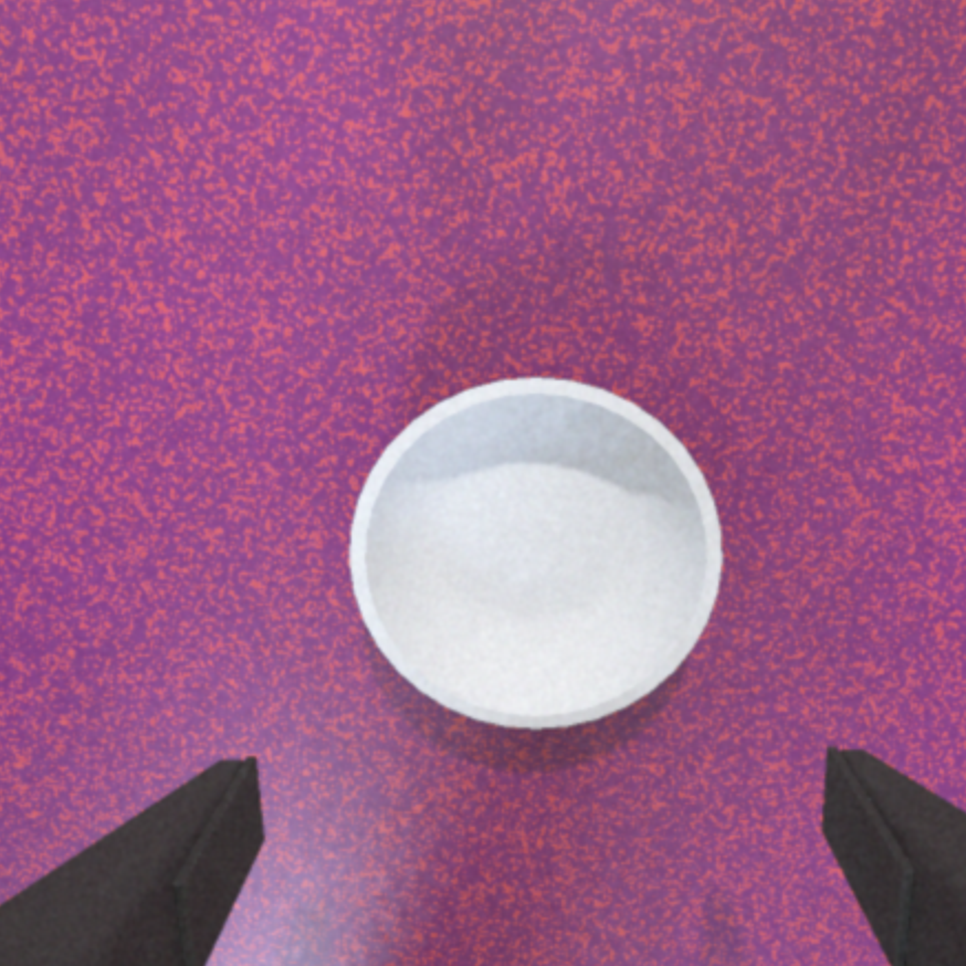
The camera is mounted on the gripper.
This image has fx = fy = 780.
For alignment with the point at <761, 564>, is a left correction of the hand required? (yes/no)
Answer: no
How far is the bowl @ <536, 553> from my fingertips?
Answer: 63 millimeters
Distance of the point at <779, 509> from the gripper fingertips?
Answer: 89 millimeters
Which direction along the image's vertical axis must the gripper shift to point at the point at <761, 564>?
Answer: up
